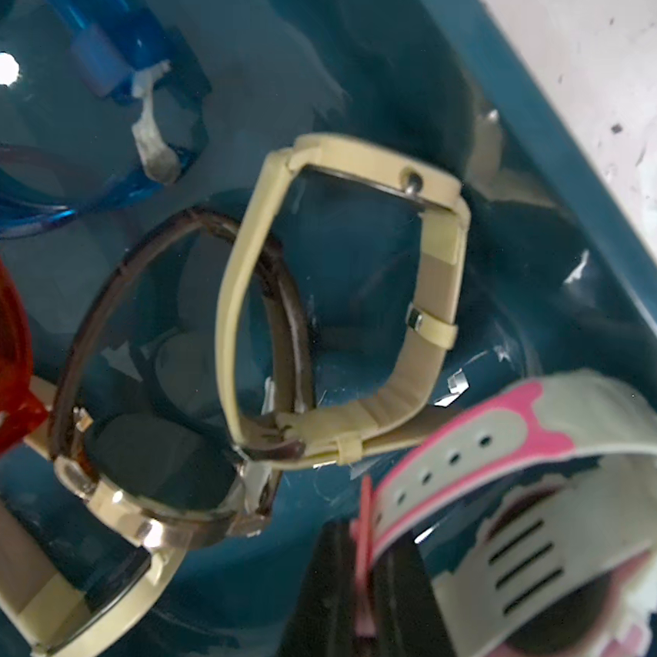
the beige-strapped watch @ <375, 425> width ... 5.0 cm
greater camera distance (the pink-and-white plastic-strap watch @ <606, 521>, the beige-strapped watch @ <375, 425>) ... the beige-strapped watch
